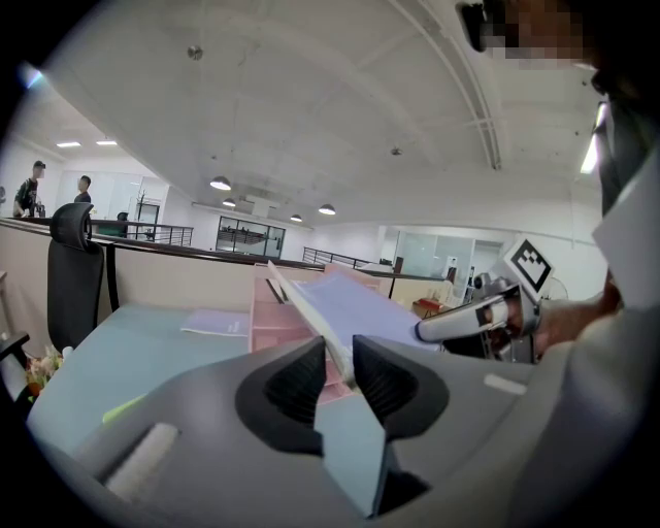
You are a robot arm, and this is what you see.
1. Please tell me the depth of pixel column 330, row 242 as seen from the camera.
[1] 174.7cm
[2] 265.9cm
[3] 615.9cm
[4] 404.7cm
[3]
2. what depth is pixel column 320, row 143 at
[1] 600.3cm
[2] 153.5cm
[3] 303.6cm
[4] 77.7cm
[3]
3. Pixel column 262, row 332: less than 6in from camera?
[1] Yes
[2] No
[2]
